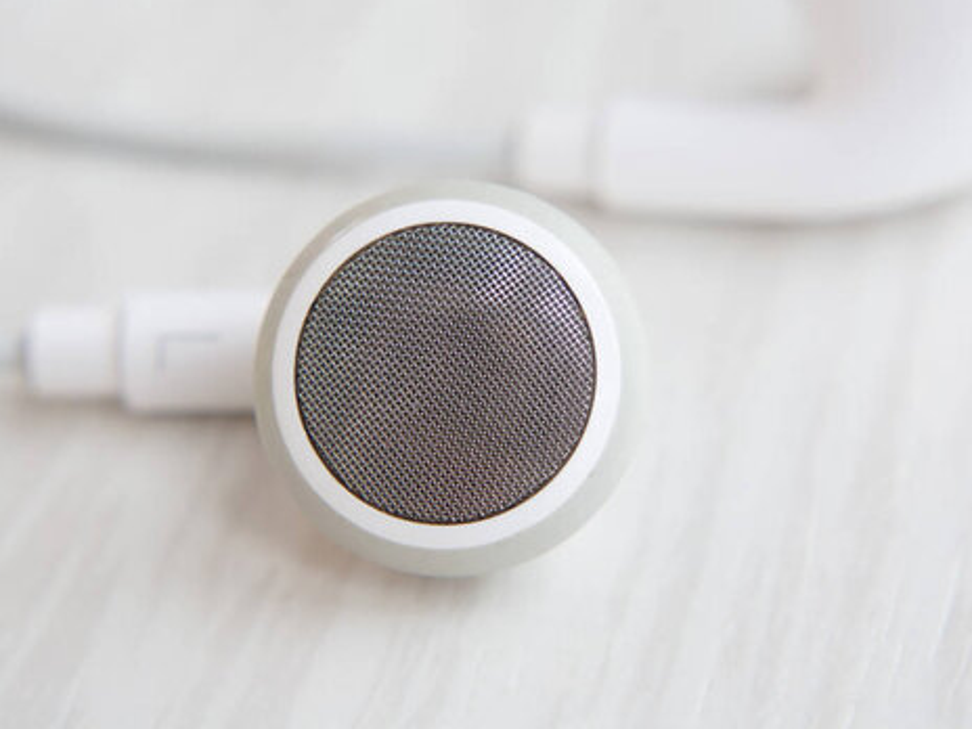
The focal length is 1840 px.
- Estimate the real-world distance between the white plastic connector located at <151, 352> and the white earbud located at <401, 371>.
- ~17 mm
- Can you tell whether the white earbud located at <401, 371> is broader than 40 mm?
- no
- Would you mind estimating how wide the white plastic connector located at <151, 352> is?
- ~6 mm
- How wide is the white plastic earbud housing located at <570, 476> from the gripper's point of view?
- ~17 mm
- How far from the camera would you say the white earbud located at <401, 371> is?
- ~78 mm
- Give your best guess for how wide the circular speaker mesh is.
- ~13 mm
